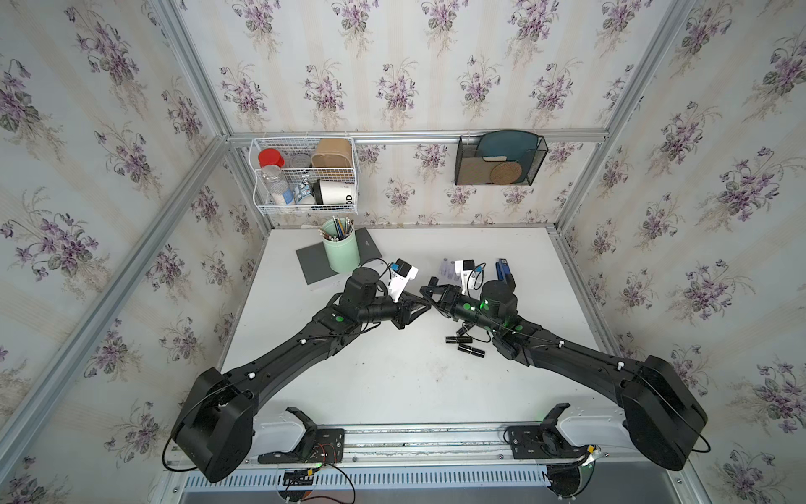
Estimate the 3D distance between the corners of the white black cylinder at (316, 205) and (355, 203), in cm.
11.9
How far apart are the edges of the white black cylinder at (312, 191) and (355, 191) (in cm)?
12.8
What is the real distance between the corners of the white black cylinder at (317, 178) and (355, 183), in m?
0.116
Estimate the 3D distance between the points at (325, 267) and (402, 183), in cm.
41.5
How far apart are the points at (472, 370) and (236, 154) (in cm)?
98.4
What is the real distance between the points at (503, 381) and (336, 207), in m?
0.707
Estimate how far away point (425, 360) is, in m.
0.889
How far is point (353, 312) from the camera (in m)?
0.617
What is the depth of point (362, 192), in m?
1.157
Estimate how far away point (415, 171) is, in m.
1.097
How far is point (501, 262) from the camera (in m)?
1.083
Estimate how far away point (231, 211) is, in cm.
102.6
